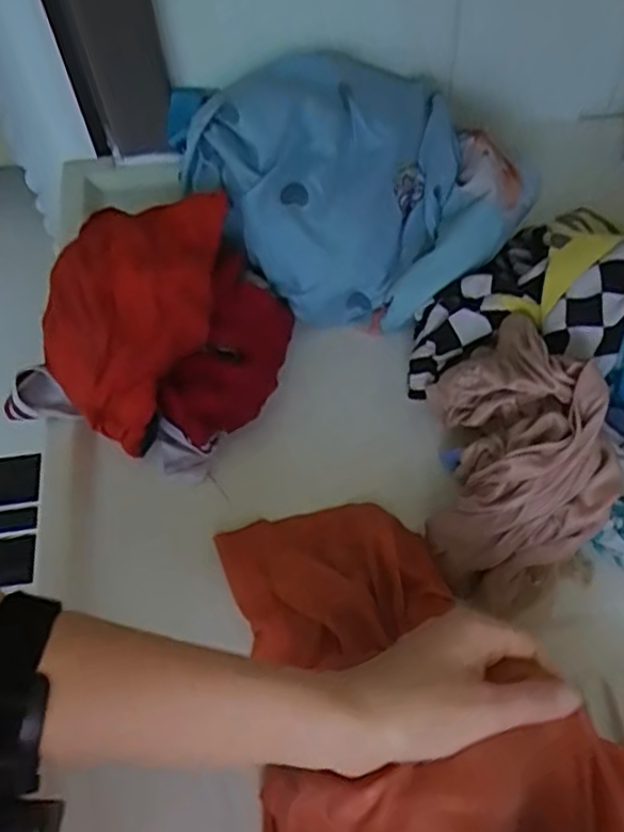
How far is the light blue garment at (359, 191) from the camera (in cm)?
55.7
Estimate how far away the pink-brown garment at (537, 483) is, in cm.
45.4
